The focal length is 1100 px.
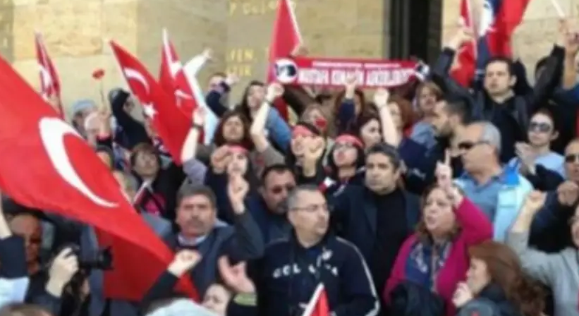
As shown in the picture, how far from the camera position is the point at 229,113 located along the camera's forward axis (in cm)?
751

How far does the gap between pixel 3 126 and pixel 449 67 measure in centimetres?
347

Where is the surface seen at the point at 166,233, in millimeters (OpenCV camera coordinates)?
(-619, 379, 5542)

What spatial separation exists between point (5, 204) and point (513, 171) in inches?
100

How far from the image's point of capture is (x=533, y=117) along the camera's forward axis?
20.1 feet

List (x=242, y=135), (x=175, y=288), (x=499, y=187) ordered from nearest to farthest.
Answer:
(x=175, y=288)
(x=499, y=187)
(x=242, y=135)

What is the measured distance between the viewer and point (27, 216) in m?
5.22

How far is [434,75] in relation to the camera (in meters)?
7.25

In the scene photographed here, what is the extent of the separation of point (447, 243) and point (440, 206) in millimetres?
187

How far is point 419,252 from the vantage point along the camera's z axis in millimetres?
5055

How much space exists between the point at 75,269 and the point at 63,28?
6.24 meters

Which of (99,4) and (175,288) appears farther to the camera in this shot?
(99,4)

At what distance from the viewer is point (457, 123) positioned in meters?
6.34

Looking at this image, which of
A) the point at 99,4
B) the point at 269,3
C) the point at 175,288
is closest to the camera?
the point at 175,288

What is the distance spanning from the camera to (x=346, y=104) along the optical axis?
26.0 ft

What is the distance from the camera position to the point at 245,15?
13.1 metres

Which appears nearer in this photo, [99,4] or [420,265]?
[420,265]

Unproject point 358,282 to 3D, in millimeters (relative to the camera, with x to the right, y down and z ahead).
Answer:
(311, 560, 4932)

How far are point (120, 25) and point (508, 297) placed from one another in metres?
6.28

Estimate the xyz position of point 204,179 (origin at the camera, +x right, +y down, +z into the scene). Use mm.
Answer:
(-518, 132, 6714)

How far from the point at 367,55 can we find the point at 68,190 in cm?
832

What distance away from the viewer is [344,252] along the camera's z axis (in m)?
4.99
